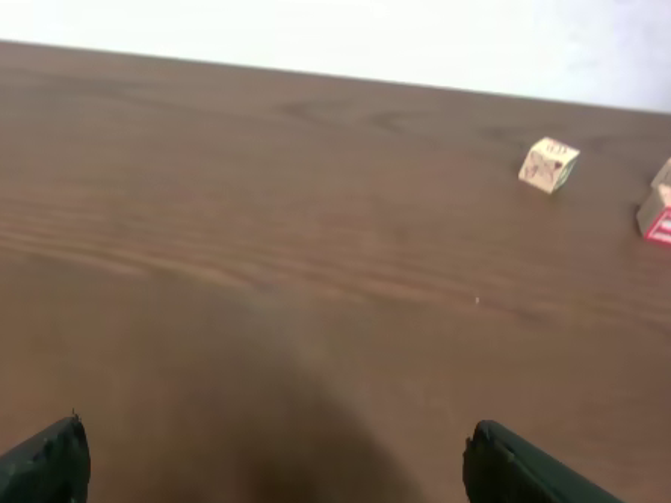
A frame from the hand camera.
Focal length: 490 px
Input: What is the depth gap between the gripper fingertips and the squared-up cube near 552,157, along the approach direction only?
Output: 31.2 centimetres
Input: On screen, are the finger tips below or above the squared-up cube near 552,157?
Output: below
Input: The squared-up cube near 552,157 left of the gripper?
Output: no
